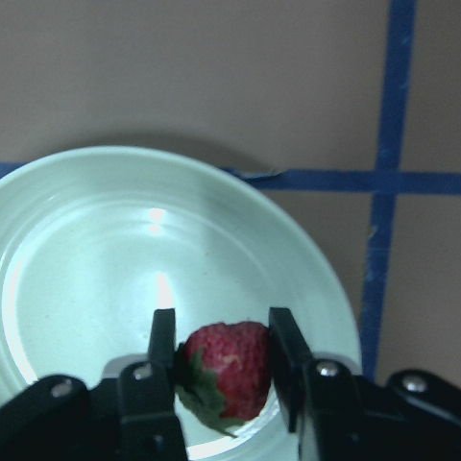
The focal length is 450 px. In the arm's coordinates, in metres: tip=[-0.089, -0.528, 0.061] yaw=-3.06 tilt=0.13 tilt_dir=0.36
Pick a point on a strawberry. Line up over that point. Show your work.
Strawberry: at (223, 374)
Going straight down, the gripper lands at: (223, 337)
Error right in the picture ≈ 0.002 m
Error up in the picture ≈ 0.003 m
Picture right, in the arm's axes = (cos(yaw), sin(yaw)) = (cos(-3.06), sin(-3.06)) = (-0.997, -0.082)
Picture up, in the arm's axes = (-sin(yaw), cos(yaw)) = (0.082, -0.997)
Move = error right · picture right + error up · picture up = 0.002 · (-0.997, -0.082) + 0.003 · (0.082, -0.997) = (-0.002, -0.003) m
New position = tip + move = (-0.089, -0.528) + (-0.002, -0.003) = (-0.091, -0.531) m
Distance to move = √((-0.002)² + (-0.003)²) = 0.004 m
Lined up before moving (within 0.02 m)? 0.004 < 0.02, so yes
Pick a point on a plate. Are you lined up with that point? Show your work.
Plate: at (94, 237)
Going straight down, the gripper lands at: (223, 337)
Error right in the picture ≈ -0.065 m
Error up in the picture ≈ 0.021 m
Picture right, in the arm's axes = (cos(yaw), sin(yaw)) = (cos(-3.06), sin(-3.06)) = (-0.997, -0.082)
Picture up, in the arm's axes = (-sin(yaw), cos(yaw)) = (0.082, -0.997)
Move = error right · picture right + error up · picture up = -0.065 · (-0.997, -0.082) + 0.021 · (0.082, -0.997) = (0.067, -0.016) m
New position = tip + move = (-0.089, -0.528) + (0.067, -0.016) = (-0.022, -0.544) m
Distance to move = √(0.067² + (-0.016)²) = 0.069 m
Lined up (within 0.02 m)? 0.069 ≥ 0.02, so no
